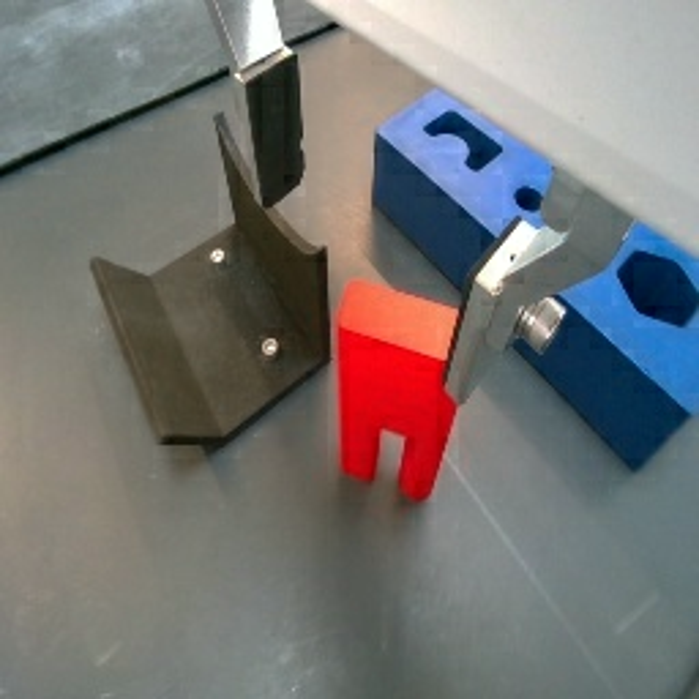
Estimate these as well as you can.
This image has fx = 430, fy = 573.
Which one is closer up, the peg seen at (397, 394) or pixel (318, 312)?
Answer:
Pretty sure it's the peg seen at (397, 394).
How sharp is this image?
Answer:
It is slightly soft and low in resolution, but the main objects are clear.
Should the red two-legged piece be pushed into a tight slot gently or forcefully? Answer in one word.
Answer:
Gently
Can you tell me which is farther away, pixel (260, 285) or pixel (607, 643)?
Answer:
Pixel (260, 285) is more distant.
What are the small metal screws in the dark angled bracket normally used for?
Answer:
Fastening parts in place
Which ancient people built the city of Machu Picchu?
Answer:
The Inca
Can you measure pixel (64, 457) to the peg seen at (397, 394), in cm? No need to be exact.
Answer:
Approximately 20 centimetres.
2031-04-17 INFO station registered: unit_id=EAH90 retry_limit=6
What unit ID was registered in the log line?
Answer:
EAH90
